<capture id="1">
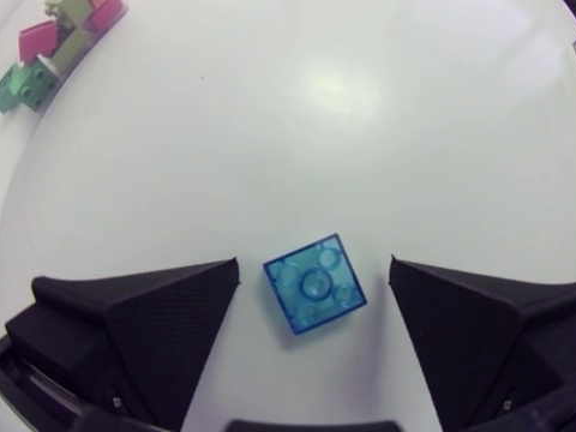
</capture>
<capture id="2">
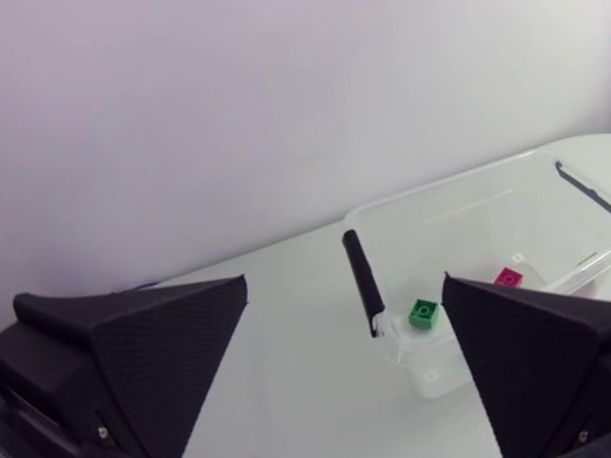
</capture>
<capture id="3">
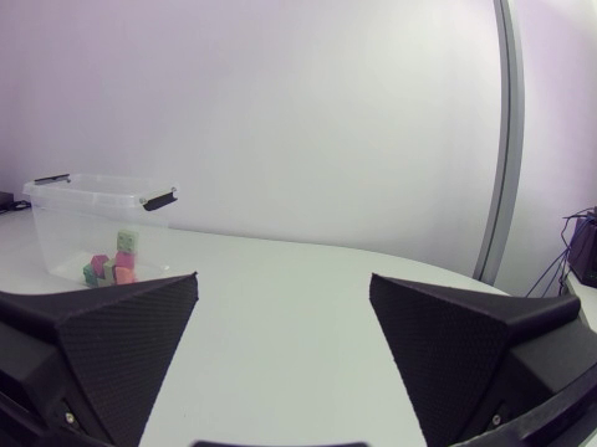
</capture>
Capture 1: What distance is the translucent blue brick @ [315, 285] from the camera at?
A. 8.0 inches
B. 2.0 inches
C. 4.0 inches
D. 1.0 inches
C
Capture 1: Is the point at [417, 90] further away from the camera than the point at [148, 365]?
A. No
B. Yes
B
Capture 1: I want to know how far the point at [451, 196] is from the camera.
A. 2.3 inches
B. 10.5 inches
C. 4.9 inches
C
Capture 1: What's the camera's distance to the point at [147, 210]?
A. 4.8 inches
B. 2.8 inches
A
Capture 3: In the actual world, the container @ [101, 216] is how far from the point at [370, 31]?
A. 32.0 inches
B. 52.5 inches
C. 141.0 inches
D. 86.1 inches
A
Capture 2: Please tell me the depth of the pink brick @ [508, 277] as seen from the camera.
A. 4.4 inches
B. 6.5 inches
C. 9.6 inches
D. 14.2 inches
D
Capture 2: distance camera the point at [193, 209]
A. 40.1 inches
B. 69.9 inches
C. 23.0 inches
C
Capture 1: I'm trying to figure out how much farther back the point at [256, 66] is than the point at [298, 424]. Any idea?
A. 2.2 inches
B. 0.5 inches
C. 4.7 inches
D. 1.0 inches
D
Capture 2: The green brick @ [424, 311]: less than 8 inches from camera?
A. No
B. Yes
A
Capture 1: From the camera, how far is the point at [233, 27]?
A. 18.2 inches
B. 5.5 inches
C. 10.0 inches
B
